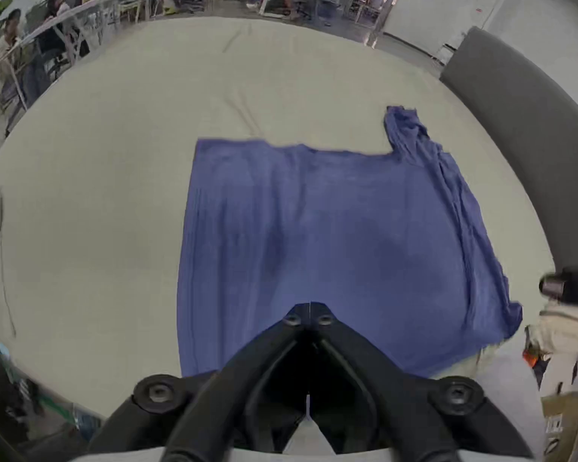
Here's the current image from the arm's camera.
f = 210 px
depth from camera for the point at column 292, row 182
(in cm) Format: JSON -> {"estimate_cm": 30.3}
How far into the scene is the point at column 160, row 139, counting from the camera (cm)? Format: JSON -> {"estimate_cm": 29.5}
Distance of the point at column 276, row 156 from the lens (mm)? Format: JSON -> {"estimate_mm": 320}
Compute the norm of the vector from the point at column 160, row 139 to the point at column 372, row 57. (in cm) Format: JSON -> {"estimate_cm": 98.9}
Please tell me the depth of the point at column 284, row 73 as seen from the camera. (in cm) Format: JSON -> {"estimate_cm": 45.7}
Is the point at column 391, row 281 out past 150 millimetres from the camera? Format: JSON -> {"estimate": true}
